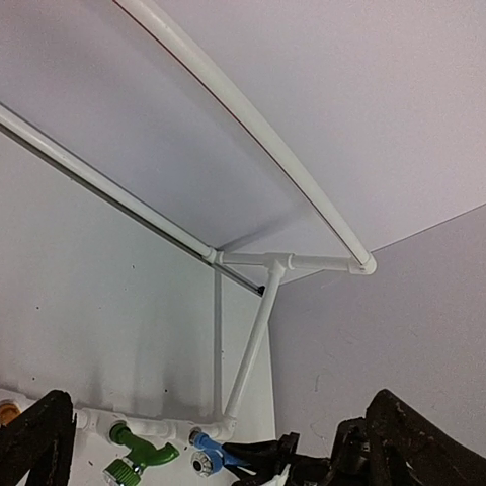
With a reach of 60 cm from the fingertips, would the gripper be unable to touch the green faucet at pixel (125, 471) without moving the arm? Return a boolean.
false
Horizontally, relative to the pipe at pixel (303, 181), is the green faucet at pixel (125, 471) left or right in the picture?
left
Taking the green faucet at pixel (125, 471) as the starting point, is the pipe at pixel (303, 181) up or down in the frame?
up
